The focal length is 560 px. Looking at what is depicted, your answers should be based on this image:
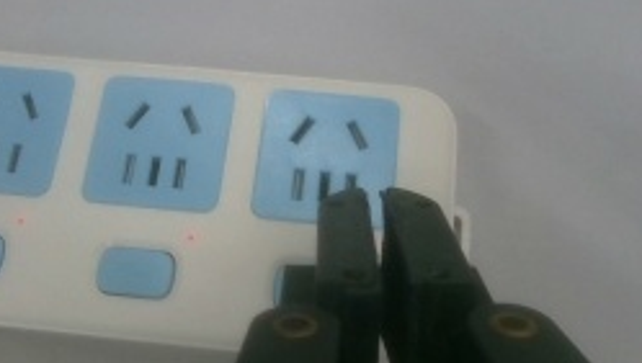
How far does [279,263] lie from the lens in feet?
0.43

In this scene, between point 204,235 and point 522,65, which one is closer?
point 204,235

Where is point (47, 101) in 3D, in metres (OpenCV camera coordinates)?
(-0.070, -0.021, 0.145)

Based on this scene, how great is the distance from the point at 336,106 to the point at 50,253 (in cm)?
7.8

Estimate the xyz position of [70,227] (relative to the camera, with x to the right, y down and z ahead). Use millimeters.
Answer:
(-60, 11, 135)

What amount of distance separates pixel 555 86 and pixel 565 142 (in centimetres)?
1.9

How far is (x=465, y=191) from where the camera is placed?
168 millimetres

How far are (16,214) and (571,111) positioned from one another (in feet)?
0.53

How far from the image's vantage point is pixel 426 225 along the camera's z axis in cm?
8.9

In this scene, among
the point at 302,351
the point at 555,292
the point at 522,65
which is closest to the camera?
the point at 302,351

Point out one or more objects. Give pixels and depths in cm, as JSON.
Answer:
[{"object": "white plastic three-outlet power strip", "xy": [127, 191], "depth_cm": 13.8}]

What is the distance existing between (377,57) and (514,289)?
83mm

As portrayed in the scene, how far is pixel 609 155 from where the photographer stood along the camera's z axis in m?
0.17

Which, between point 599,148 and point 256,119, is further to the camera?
point 599,148

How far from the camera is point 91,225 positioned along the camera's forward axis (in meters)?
0.14

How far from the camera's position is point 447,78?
17.9 cm

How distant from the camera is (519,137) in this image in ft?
0.57

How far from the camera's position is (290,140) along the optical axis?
14.1 cm
